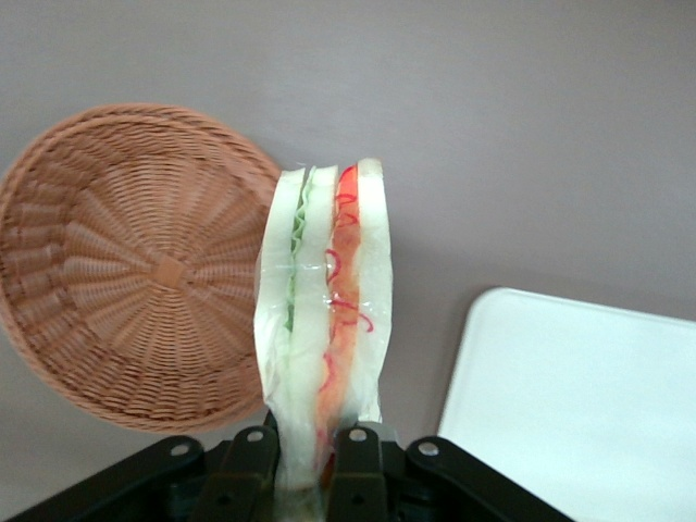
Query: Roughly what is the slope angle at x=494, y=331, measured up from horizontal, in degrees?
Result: Approximately 1 degree.
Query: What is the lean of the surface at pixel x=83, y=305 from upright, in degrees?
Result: Approximately 86 degrees.
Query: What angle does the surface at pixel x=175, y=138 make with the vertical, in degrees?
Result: Approximately 28 degrees.
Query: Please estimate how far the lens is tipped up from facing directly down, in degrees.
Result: Approximately 11 degrees.
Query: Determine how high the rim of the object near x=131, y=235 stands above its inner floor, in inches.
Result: Approximately 1.7 in.
